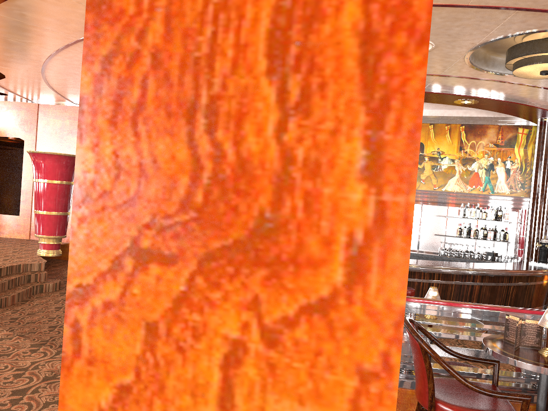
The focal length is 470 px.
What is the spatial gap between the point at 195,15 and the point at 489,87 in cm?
705

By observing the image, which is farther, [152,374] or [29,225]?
[29,225]

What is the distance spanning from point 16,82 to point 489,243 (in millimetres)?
9534

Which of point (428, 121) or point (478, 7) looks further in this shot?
point (428, 121)

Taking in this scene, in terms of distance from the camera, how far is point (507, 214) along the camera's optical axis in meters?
8.87

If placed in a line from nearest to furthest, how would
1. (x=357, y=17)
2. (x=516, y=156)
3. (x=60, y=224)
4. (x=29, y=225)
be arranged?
(x=357, y=17) < (x=60, y=224) < (x=516, y=156) < (x=29, y=225)

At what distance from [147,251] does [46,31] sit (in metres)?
6.29

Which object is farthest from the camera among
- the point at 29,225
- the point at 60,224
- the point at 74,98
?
the point at 29,225

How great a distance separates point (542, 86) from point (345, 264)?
280 inches

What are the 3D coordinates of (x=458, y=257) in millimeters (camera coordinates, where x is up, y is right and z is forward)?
(-868, 3554, 9148)

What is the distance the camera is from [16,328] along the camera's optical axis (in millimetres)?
5755

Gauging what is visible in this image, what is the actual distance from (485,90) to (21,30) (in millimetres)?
6195

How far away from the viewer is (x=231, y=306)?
1.50ft

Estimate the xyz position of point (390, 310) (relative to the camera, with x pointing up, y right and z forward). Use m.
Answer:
(-0.09, 0.10, 0.43)

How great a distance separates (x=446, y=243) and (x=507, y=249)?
1121 millimetres

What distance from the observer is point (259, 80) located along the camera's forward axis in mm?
448

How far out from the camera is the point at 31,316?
6321 millimetres

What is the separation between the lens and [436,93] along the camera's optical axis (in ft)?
22.8

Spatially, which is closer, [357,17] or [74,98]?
[357,17]

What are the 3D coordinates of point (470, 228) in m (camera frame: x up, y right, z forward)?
(-0.42, 5.13, 12.38)

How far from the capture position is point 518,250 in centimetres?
888

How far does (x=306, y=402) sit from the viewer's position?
442 millimetres

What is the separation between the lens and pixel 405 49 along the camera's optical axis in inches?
16.5
